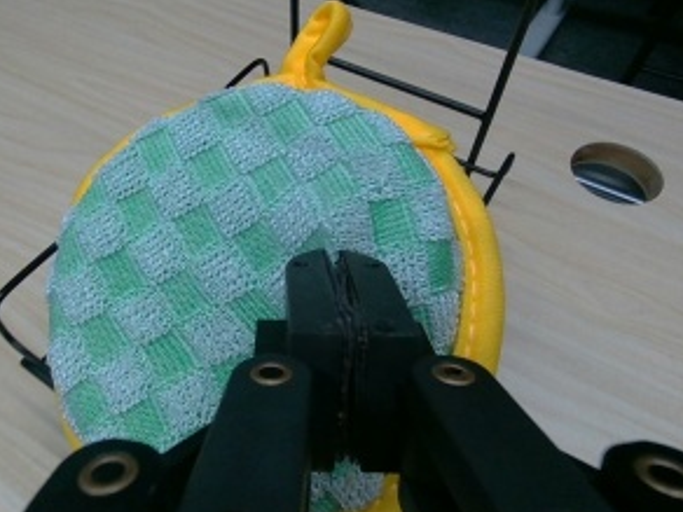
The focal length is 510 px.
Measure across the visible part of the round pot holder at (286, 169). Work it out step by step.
Actual span ≈ 12.2 cm
Edges: (51, 273), (462, 173)
Span in pixels = √((462 − 51)² + (273 − 173)²) = 423 px
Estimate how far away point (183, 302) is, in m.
0.12
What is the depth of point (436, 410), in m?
0.06
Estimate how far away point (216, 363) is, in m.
0.12
